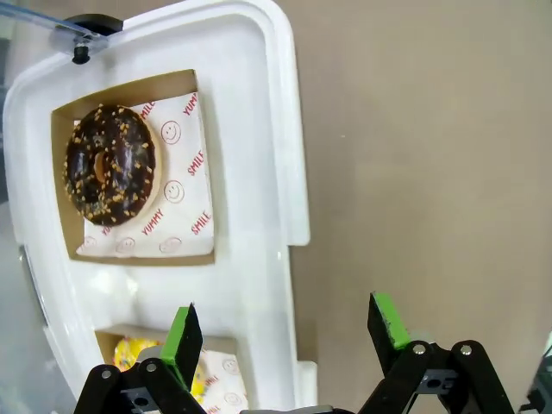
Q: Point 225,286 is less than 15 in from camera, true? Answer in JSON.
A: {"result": true}
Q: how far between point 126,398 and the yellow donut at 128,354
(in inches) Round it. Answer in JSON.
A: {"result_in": 7}
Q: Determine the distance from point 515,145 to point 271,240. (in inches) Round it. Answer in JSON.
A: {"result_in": 8}
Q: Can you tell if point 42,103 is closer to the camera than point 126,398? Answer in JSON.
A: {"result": false}
